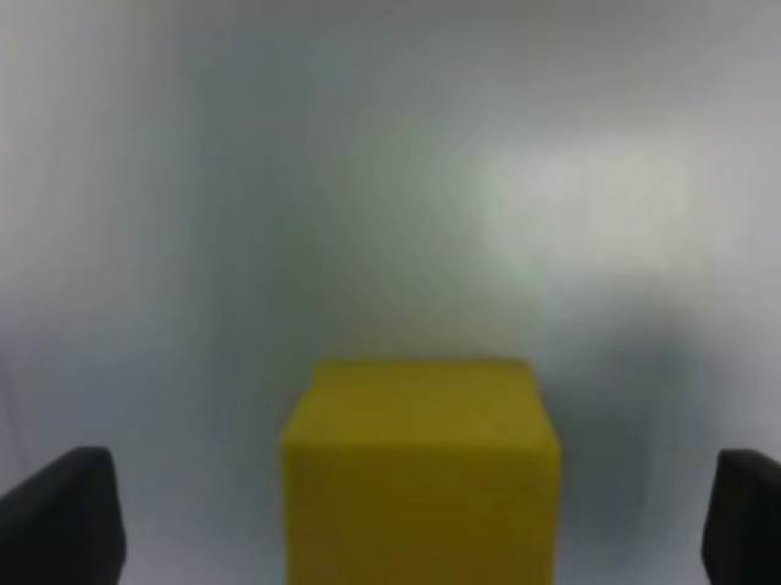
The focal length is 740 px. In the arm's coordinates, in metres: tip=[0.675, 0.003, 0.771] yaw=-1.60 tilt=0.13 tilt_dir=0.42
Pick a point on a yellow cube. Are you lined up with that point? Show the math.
Yellow cube: at (421, 468)
Going straight down, the gripper lands at: (417, 477)
Error right in the image ≈ 0.001 m
Error up in the image ≈ 0.005 m
Image right, in the arm's axes = (cos(yaw), sin(yaw)) = (cos(-1.60), sin(-1.60)) = (-0.029, -1.000)
Image up, in the arm's axes = (-sin(yaw), cos(yaw)) = (1.000, -0.029)
Move = error right × image right + error up × image up = 0.001 × (-0.029, -1.000) + 0.005 × (1.000, -0.029) = (0.005, -0.001) m
Target = tip + move = (0.675, 0.003) + (0.005, -0.001) = (0.680, 0.002) m
Length of the move = √(0.005² + (-0.001)²) = 0.005 m
Lined up (within 0.02 m)? 0.005 < 0.02, so yes
